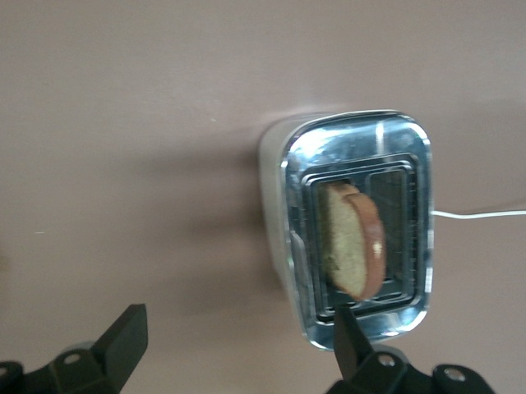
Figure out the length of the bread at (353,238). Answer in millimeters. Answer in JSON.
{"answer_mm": 108}
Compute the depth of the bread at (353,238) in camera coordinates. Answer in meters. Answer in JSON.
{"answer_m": 0.278}
